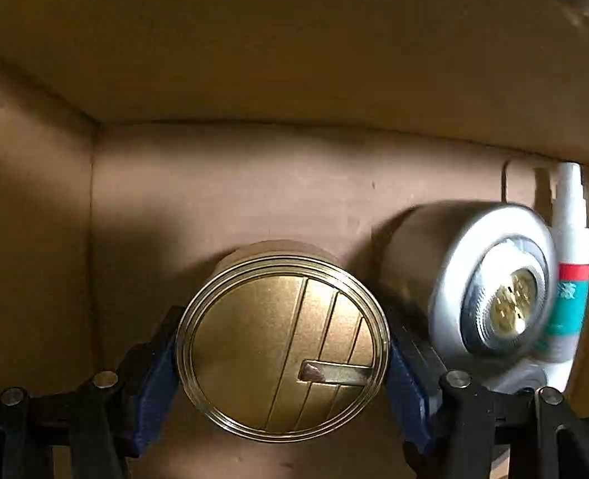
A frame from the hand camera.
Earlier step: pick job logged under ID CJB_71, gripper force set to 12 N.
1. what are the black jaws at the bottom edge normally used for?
They're used for gripping and picking up objects.
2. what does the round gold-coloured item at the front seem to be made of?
It seems to be made of shiny metal.
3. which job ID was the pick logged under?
The pick was logged under job ID CJB_71.
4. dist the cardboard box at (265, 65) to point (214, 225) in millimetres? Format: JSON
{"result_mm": 72}
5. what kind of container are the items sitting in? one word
Box
